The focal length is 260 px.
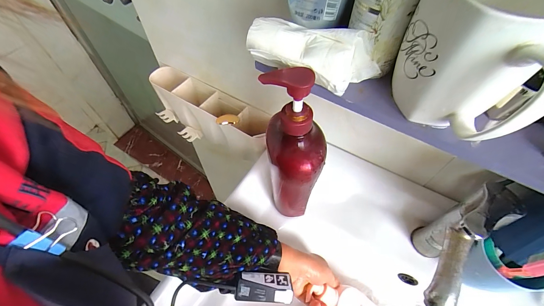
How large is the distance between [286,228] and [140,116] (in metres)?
1.327

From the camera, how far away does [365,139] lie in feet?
1.397

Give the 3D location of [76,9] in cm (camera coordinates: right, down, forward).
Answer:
(-76.3, -56.0, 101.3)

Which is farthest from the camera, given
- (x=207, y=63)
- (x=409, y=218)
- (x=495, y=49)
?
(x=207, y=63)

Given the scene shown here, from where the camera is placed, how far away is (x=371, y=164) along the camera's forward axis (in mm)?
443

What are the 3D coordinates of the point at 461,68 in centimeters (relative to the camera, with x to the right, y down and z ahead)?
(12.2, -5.4, 16.6)

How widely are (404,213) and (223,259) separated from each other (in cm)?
30.2

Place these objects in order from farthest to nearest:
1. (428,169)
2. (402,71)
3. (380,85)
(428,169), (380,85), (402,71)

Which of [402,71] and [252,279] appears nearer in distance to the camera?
[402,71]

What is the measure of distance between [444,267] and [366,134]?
207 millimetres

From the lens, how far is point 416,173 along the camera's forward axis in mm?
402

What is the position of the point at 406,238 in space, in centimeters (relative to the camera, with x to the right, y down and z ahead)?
(22.2, 14.1, 42.7)

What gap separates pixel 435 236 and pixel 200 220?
1.051 feet

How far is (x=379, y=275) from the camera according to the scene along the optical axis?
463 mm

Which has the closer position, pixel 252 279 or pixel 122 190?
pixel 122 190

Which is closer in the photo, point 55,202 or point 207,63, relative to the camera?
point 55,202

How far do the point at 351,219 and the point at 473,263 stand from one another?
17.3 centimetres

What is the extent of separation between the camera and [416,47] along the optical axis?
0.192m

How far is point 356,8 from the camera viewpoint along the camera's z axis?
22.0cm

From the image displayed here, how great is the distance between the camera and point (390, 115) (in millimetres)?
239

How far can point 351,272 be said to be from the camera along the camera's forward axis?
47.9 centimetres

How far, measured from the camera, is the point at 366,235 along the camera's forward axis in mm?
447

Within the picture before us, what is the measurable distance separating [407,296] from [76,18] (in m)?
1.433
